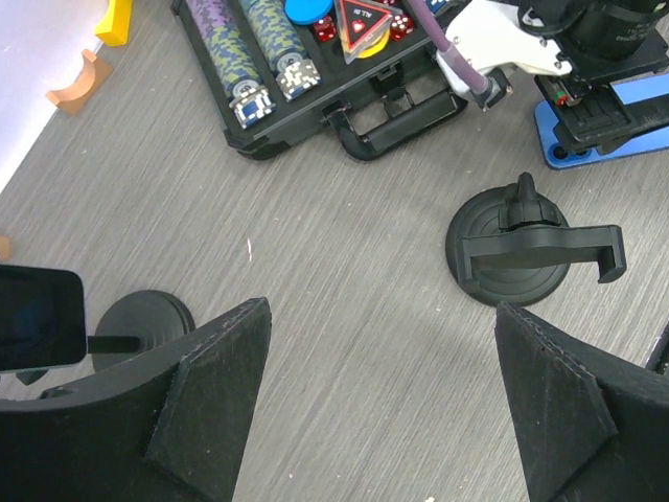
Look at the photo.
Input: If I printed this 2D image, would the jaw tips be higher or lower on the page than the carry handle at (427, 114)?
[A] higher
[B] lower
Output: [B] lower
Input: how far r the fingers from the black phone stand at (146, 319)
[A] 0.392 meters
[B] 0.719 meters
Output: [A] 0.392 meters
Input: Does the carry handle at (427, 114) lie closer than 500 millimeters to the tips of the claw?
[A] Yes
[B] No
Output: [A] Yes
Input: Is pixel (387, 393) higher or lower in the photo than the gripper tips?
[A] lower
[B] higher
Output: [A] lower
